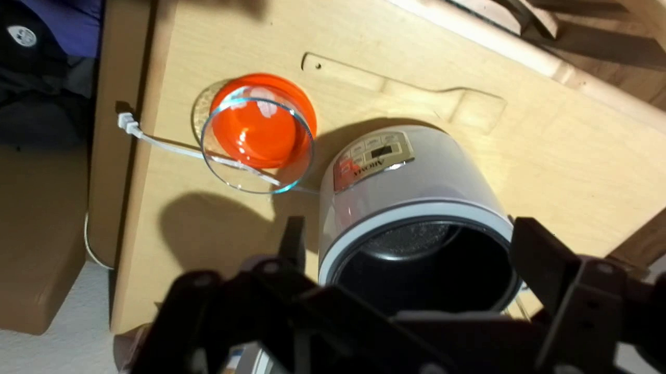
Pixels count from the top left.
Operator: How far away does the inner pot sit from the point where this was shot? Write numbers in words.
Robot: sixty-two centimetres
Operator: What's the depth of the spot at pixel (23,243) in this frame? Write numbers in words.
Robot: seventy-one centimetres
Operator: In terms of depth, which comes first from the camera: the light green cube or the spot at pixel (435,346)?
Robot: light green cube not visible
